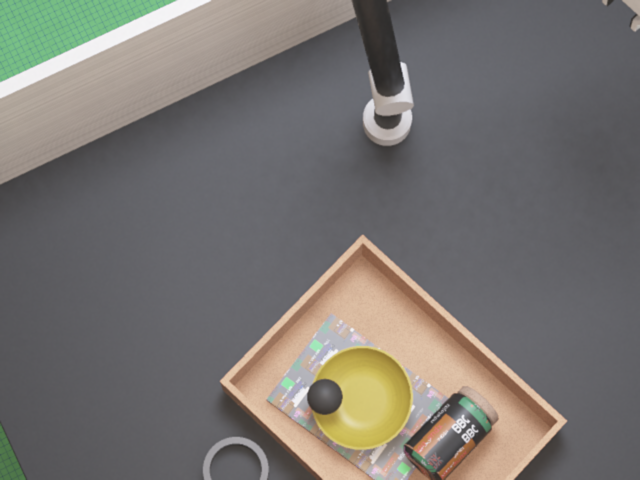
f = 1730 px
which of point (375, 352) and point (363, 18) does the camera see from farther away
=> point (375, 352)
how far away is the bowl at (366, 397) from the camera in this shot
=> 8.3 feet
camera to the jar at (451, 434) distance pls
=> 8.1 feet
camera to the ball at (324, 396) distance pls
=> 8.1 feet
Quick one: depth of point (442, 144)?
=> 8.7 feet
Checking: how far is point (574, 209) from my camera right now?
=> 8.6 feet
